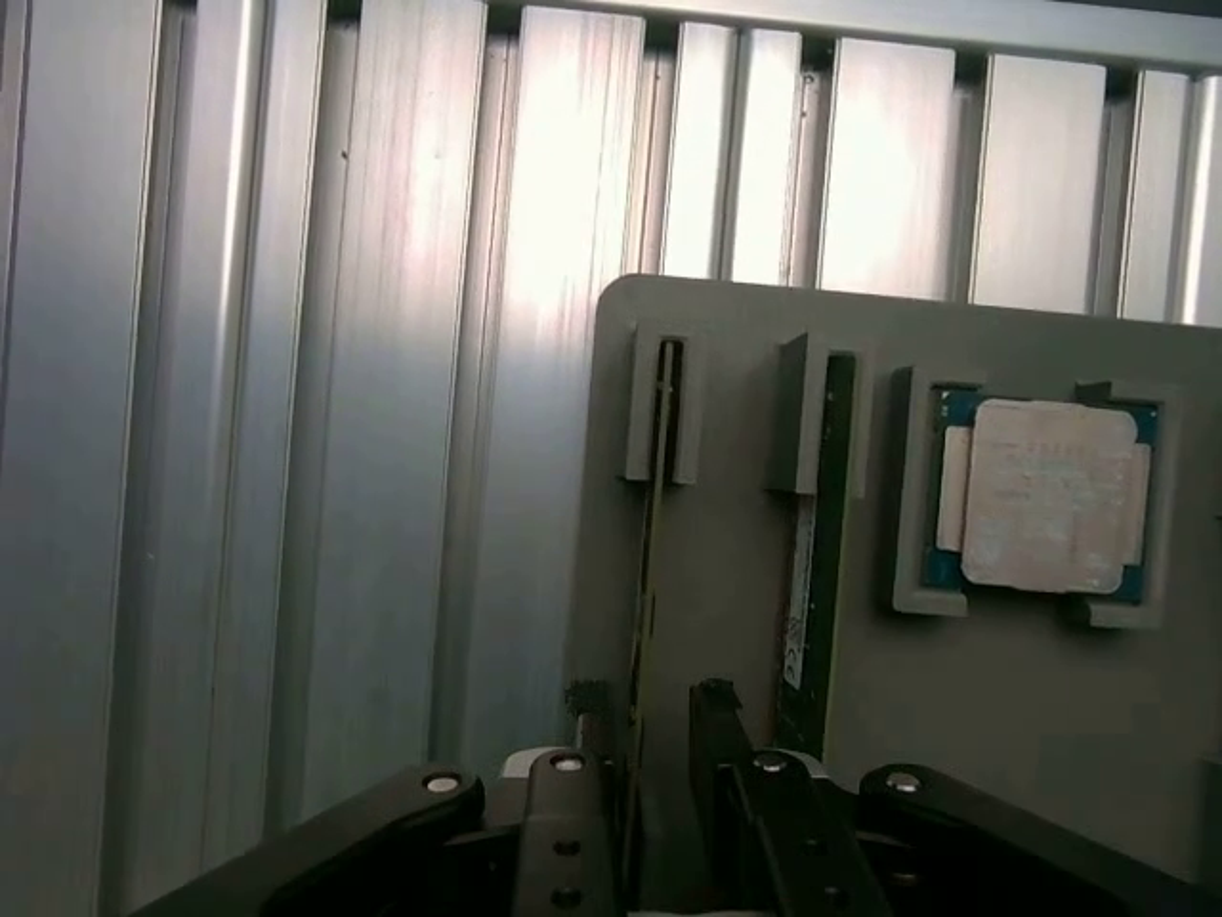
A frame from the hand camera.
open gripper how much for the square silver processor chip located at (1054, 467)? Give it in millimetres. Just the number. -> 39
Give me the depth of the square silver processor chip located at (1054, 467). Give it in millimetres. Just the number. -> 171
